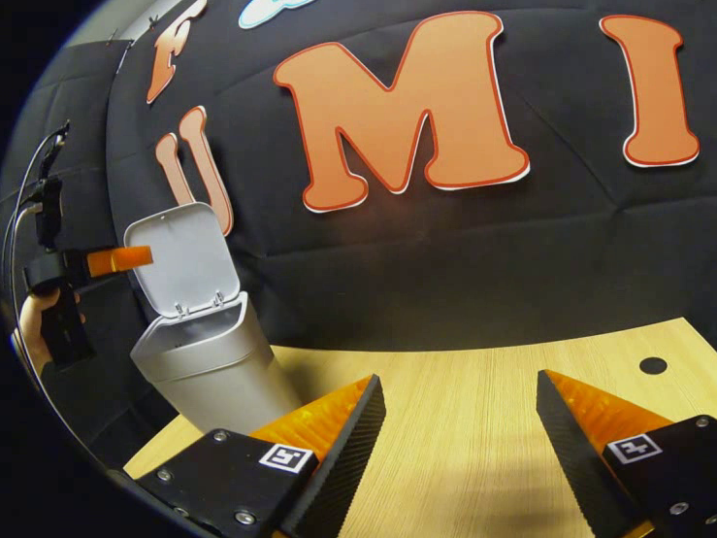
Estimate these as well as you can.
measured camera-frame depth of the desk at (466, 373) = 0.59 m
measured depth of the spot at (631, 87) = 0.28 m
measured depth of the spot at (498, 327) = 0.62 m
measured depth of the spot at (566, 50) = 0.31 m
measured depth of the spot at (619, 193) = 0.39 m
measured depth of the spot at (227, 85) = 0.58 m
